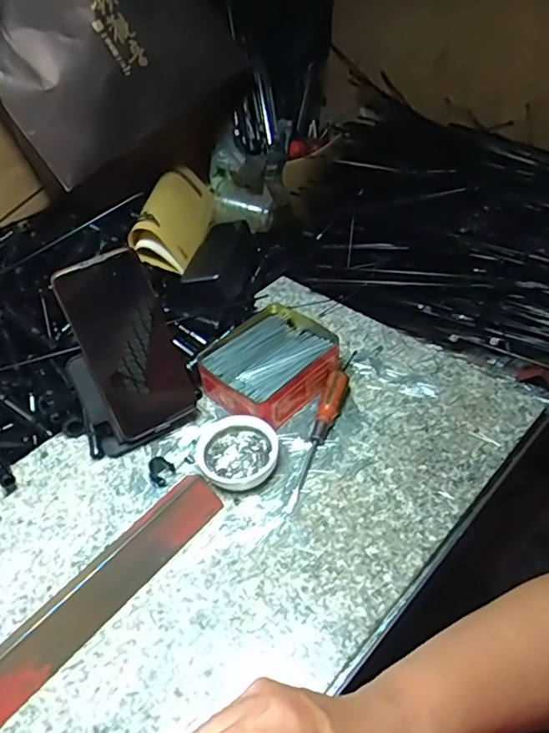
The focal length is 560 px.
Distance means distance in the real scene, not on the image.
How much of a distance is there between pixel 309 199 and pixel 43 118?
1.199 feet

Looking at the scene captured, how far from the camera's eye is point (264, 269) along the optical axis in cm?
73.0

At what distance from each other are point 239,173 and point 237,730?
0.704m

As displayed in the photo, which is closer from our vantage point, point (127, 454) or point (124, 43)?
point (127, 454)

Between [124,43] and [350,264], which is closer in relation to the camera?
[124,43]

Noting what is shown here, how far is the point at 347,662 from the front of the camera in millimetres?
402

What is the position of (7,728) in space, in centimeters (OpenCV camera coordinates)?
(-18.4, 25.0, 39.0)

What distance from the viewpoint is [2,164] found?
2.174 ft

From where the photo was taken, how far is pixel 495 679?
318mm

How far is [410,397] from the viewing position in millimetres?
574

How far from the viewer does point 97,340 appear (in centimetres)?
100.0

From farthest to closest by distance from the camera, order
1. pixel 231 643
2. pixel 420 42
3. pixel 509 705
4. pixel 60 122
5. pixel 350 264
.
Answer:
pixel 420 42
pixel 350 264
pixel 60 122
pixel 231 643
pixel 509 705

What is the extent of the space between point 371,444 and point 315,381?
0.282ft

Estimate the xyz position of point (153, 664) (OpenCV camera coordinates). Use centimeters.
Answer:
(-8.8, 21.7, 41.0)

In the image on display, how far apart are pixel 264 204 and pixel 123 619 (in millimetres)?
568

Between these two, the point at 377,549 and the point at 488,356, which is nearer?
the point at 377,549

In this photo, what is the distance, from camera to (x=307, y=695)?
10.85 inches

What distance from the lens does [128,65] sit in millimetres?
617

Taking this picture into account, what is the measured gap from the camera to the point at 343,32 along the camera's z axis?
941 mm

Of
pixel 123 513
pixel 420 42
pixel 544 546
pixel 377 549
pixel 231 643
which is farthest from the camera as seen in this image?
pixel 544 546

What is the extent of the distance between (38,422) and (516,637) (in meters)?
0.466

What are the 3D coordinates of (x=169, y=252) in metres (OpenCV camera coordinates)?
(-0.123, -0.134, 0.662)

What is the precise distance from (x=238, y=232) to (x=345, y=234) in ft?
0.462
